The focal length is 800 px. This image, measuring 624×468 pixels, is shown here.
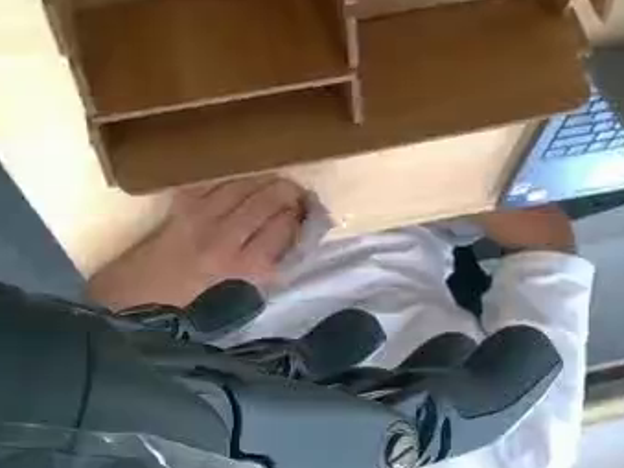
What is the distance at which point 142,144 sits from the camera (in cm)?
31.1

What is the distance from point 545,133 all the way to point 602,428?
268.5 centimetres

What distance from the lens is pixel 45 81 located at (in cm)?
45.8

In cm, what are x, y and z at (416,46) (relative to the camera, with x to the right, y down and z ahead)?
(4.4, -7.8, 32.5)

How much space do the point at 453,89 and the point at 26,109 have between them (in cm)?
28.0

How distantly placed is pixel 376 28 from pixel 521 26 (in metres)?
0.061

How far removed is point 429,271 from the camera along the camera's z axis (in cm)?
101.0

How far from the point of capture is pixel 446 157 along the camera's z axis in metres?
0.661

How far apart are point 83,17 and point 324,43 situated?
9.3 cm

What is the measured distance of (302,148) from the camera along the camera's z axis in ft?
1.023

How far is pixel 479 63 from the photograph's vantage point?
1.051 ft

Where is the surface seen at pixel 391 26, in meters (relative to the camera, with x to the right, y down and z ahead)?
(0.033, -0.087, 0.329)

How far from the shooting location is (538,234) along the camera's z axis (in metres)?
1.007

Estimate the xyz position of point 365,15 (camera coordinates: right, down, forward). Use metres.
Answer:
(0.022, -0.092, 0.327)

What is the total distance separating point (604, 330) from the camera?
310.8 cm

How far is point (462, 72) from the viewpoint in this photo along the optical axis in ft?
1.047
